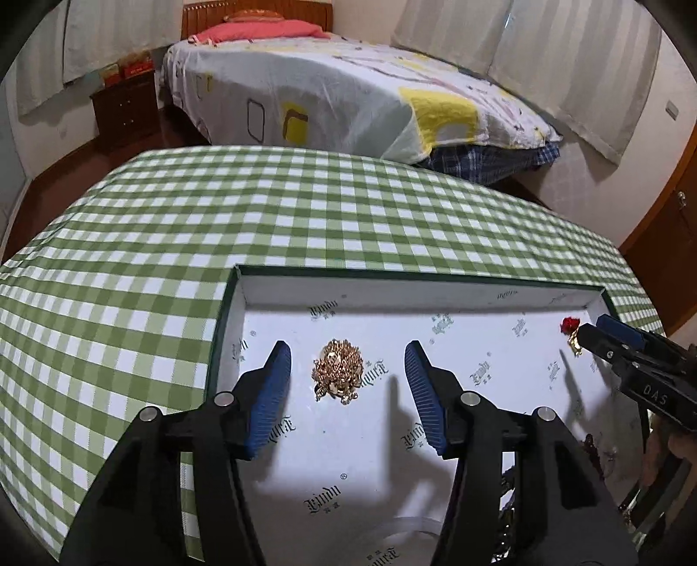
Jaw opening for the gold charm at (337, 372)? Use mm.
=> Approximately 26 millimeters.
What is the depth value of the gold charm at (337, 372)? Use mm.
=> Maybe 134 millimeters.
